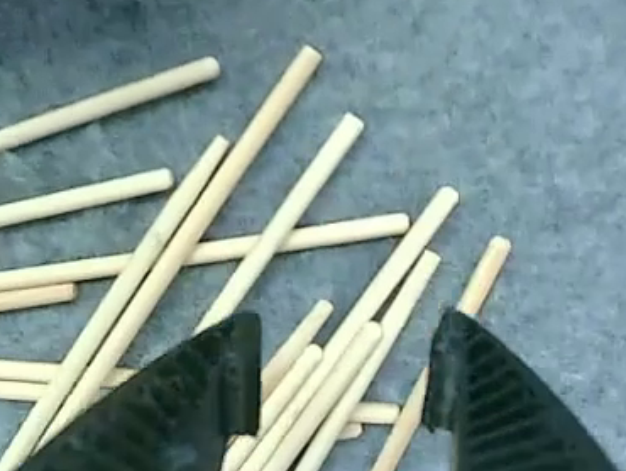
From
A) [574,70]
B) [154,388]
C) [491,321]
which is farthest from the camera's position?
[491,321]

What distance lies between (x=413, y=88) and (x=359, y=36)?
19 millimetres

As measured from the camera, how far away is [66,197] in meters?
0.20

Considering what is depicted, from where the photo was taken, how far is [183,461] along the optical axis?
95mm

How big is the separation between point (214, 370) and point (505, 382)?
43mm

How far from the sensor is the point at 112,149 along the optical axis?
198mm

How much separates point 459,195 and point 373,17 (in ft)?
0.16

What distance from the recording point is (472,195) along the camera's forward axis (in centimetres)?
19.6

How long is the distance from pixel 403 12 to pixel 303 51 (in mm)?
26

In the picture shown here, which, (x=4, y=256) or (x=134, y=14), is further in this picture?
(x=4, y=256)

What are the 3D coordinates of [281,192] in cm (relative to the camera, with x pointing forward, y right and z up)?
(19.9, -0.8, 1.1)

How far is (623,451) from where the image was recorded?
21.3 centimetres

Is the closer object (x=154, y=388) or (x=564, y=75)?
(x=154, y=388)

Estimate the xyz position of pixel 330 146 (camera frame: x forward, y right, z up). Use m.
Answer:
(0.191, 0.004, 0.022)

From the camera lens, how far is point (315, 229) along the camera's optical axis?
0.651ft

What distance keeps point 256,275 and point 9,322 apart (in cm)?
7.3

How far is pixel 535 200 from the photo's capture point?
195 millimetres

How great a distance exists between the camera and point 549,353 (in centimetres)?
20.7

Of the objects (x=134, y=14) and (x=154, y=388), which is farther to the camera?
(x=134, y=14)

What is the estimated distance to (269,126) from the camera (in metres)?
0.19

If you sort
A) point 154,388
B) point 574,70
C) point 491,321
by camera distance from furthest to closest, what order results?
point 491,321, point 574,70, point 154,388

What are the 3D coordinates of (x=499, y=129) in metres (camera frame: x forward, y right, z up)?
(0.190, 0.047, 0.027)
